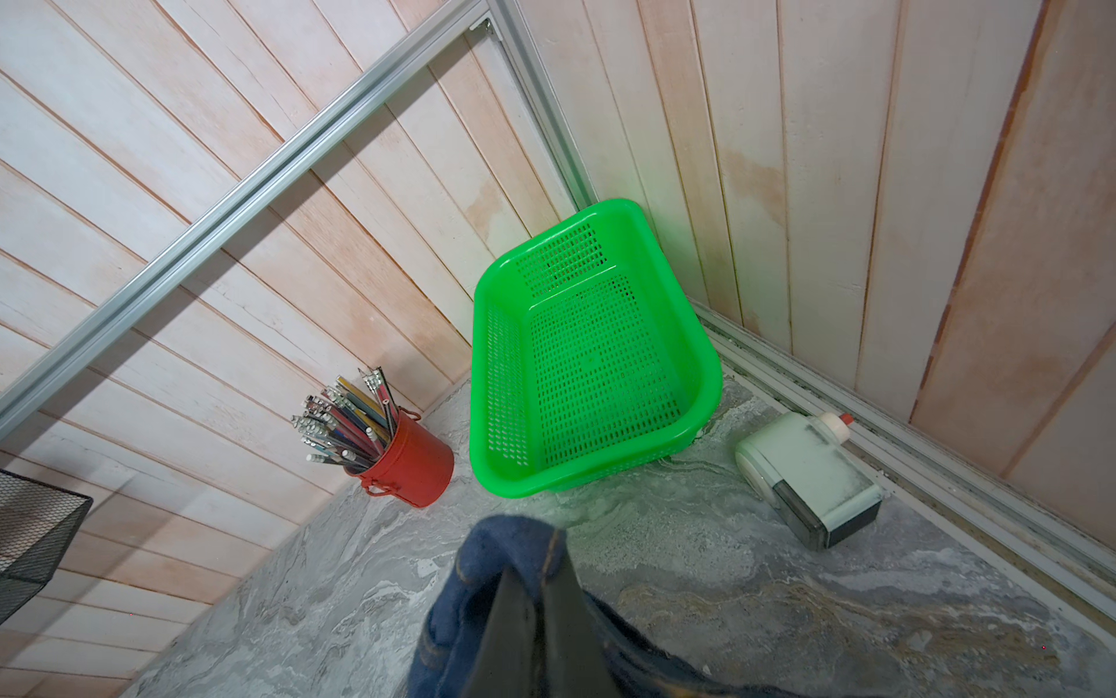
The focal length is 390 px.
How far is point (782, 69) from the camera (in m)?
0.265
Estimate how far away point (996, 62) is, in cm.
18.3
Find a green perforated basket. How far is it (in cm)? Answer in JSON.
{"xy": [594, 357], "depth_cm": 54.3}
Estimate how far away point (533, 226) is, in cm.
62.9
